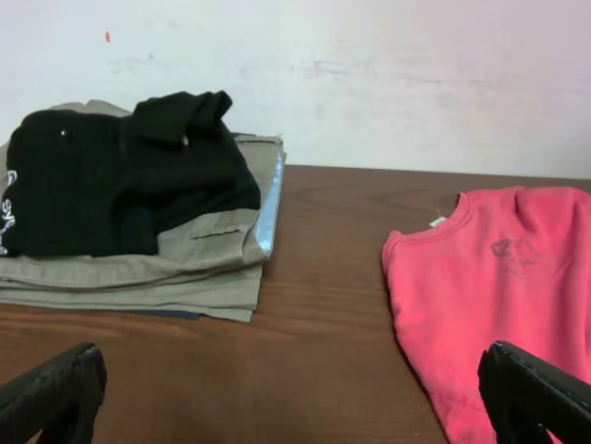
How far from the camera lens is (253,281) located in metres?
0.34

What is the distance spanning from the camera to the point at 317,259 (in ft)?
1.35

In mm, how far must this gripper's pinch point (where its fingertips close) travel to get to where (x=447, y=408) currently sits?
216

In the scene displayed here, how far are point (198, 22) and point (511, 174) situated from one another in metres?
0.51

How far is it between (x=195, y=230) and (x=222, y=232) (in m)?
0.03

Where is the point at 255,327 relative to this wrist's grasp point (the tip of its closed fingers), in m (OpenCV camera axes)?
(-0.031, 0.052, 0.230)

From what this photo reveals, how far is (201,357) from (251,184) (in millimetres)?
160

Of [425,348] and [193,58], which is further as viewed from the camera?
[193,58]

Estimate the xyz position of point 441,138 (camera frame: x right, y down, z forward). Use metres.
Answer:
(0.217, -0.124, 0.595)

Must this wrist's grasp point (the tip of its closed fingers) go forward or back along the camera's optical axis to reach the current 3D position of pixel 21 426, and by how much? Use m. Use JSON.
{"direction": "back", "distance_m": 0.029}

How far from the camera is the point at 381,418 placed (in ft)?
0.87

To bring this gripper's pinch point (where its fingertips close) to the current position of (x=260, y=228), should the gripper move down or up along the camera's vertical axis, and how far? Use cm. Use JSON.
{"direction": "up", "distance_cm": 2.8}

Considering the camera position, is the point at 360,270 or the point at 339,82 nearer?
the point at 360,270

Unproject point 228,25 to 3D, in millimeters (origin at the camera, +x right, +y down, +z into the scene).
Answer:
(-84, -245, 498)

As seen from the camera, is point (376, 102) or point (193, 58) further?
point (376, 102)

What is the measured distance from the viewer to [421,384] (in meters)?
0.29

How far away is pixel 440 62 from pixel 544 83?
0.525ft

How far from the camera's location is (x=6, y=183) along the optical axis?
0.35 m

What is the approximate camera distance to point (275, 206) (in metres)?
0.39

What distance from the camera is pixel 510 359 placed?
0.09 meters

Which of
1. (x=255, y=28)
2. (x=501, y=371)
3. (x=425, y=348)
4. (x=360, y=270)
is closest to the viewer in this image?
(x=501, y=371)

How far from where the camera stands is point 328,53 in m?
0.52

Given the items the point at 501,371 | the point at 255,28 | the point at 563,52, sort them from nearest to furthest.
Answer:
the point at 501,371
the point at 255,28
the point at 563,52

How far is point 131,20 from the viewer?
488 millimetres

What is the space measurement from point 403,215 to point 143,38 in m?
0.40

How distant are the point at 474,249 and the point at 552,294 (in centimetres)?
8.4

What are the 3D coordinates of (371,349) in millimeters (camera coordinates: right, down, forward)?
(60, 101, 315)
